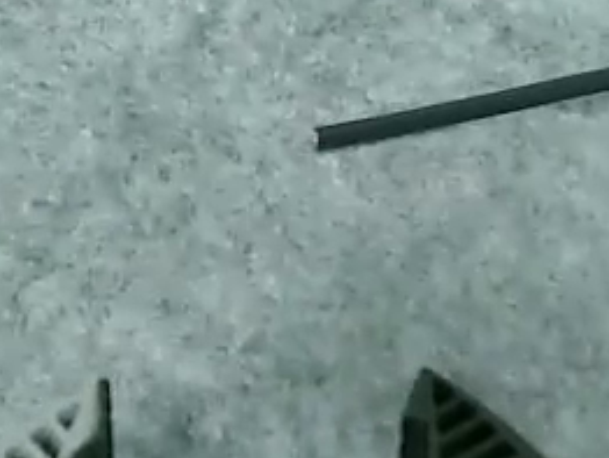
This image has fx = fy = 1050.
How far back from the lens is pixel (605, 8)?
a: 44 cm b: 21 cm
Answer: b
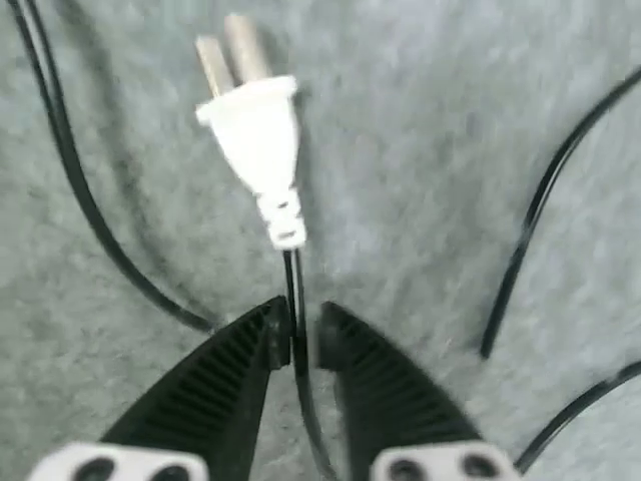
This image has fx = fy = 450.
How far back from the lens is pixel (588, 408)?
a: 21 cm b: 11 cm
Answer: a
